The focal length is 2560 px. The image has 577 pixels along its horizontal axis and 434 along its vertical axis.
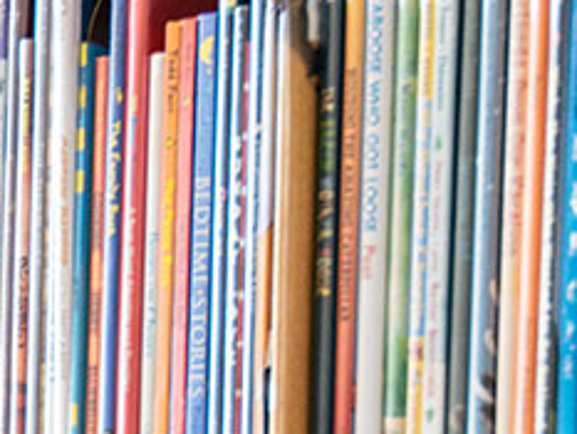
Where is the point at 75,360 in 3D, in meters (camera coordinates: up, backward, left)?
(-0.06, -1.15, 0.09)

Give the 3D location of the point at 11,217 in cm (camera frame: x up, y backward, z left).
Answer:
(0, -118, 13)

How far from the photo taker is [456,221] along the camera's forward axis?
1.04m

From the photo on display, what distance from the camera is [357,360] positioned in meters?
1.06

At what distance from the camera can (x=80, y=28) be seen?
118 cm

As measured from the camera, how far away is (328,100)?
42.7 inches

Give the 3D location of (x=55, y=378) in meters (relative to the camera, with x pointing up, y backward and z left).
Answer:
(-0.07, -1.16, 0.10)

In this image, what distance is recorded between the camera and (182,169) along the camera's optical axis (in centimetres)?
112

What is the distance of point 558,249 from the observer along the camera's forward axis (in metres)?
1.01

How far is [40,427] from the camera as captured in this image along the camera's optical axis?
3.82 feet

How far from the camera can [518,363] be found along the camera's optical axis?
1.01 meters

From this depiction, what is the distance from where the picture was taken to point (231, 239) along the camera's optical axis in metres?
1.09
